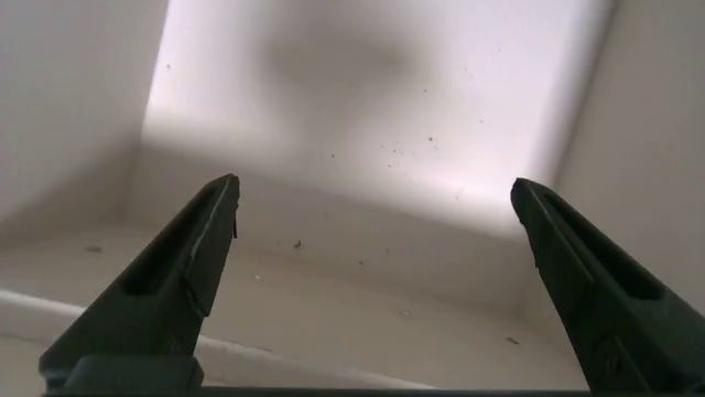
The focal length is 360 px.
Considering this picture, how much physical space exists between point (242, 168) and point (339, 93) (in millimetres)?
95

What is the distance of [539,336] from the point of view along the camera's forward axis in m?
0.269

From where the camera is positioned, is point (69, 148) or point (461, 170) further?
point (461, 170)

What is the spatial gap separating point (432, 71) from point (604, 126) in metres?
0.125

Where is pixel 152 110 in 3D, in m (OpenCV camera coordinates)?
(-0.148, -0.065, 0.269)

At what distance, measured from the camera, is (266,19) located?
0.872ft

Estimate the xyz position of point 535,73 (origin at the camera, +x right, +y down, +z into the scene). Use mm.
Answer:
(145, -98, 282)

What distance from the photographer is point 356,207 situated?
11.48 inches

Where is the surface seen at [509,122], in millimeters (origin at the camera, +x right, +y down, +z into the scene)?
(126, -60, 286)

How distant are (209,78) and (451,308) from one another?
0.259 metres

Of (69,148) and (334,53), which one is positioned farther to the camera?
(334,53)

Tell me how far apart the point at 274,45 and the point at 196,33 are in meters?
0.057

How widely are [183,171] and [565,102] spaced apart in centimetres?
30.4

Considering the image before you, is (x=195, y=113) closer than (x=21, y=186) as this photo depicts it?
No

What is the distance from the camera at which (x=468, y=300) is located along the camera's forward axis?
306 millimetres

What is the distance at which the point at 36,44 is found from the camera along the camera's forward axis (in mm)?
171

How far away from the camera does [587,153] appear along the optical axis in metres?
0.252

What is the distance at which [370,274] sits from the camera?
0.297 meters

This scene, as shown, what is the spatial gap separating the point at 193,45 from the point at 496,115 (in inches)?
9.29

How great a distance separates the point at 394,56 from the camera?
0.275 m

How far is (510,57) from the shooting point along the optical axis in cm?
28.0
